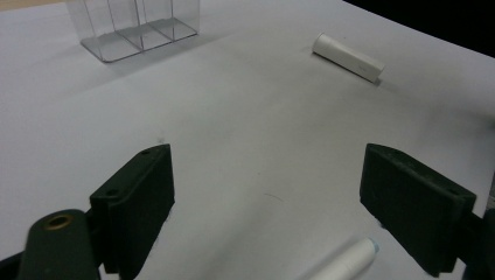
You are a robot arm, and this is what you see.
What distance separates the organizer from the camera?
246 mm

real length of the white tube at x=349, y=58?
88 mm

